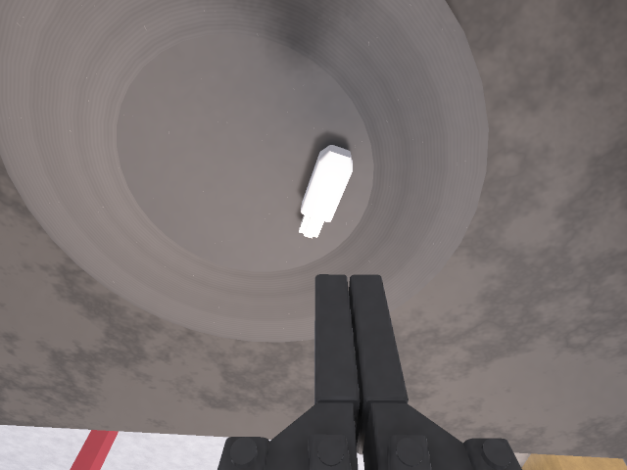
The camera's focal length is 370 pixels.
Input: Based on this photo, what's the distance between the plug at x=325, y=189 and the plate at x=233, y=144? Round it. Answer in a sentence.
Output: They're about 2 inches apart.
Input: Based on this photo, what's the distance between the spot at pixel x=419, y=147 and the spot at pixel x=192, y=325? Round it. Answer in a sentence.
Output: They're about 8 inches apart.
Input: Based on this photo, what's the distance between the spot at pixel x=170, y=12 and the spot at pixel x=431, y=114? Round it. Answer in a sentence.
Output: They're about 5 inches apart.
Input: Based on this photo, what's the distance between the spot at pixel x=261, y=331 and the spot at pixel x=449, y=350? Round it. Answer in a sentence.
Output: They're about 6 inches apart.
Input: At what distance from the camera does the plate at x=233, y=144 appear? Round it. Tell me briefly.
Output: Maybe 8 inches.
